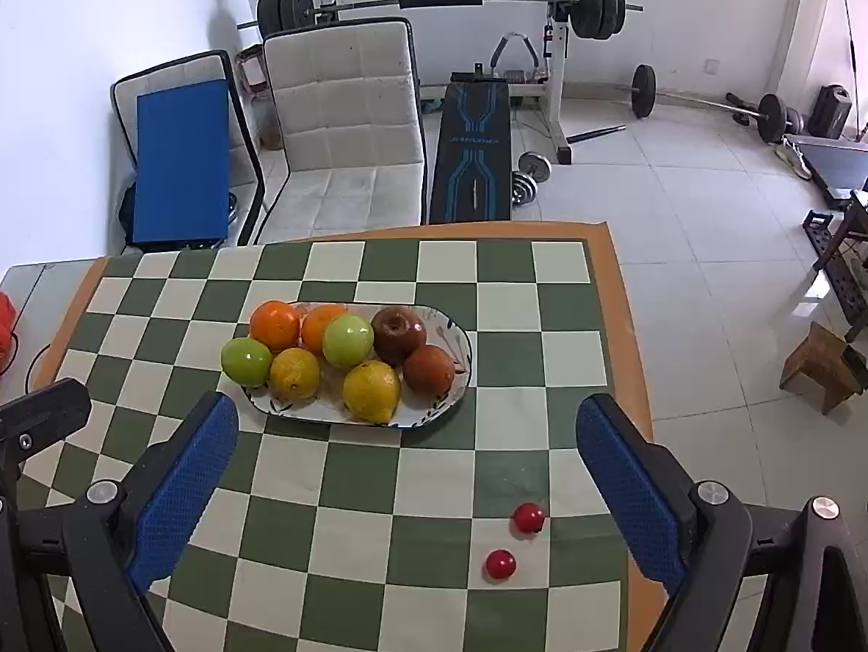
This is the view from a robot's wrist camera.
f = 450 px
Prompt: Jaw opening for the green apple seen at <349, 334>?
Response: ~5.3 cm

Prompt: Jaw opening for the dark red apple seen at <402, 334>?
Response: ~6.2 cm

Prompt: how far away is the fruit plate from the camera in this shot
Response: ~48.8 cm

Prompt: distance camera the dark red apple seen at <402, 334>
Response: ~49.5 cm

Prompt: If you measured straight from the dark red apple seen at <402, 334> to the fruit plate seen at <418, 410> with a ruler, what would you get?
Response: ~8.7 cm

